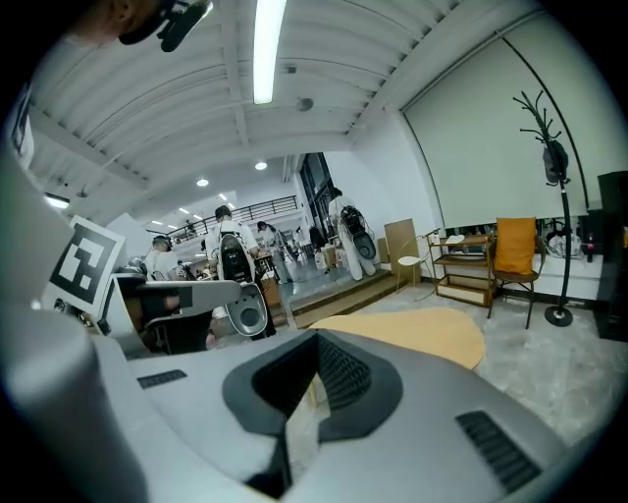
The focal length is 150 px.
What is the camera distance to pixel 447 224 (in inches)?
63.32

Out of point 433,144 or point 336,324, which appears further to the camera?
point 433,144

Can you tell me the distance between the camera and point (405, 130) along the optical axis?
1.54 metres

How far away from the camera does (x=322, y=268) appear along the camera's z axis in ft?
12.91

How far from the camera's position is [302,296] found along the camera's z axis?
2.39 metres

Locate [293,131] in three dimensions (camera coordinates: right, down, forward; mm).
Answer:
(-374, -2073, 2069)

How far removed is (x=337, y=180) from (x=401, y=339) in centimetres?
379.5

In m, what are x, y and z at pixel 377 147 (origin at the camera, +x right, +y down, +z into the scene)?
(1.023, -1.786, 2.079)

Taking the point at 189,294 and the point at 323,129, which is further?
the point at 323,129

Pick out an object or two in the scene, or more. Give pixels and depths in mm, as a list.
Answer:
- tabletop (411, 333): 637 mm

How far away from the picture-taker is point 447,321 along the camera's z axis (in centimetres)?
59.6

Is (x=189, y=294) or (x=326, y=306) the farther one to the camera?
(x=326, y=306)

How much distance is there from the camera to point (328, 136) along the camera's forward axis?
2.39m

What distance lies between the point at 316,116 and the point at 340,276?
9.090 ft

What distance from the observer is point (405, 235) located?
212.0 centimetres

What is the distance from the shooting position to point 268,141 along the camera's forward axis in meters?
2.07

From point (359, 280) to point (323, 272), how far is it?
1.18 metres

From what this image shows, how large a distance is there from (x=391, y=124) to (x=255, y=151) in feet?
7.00
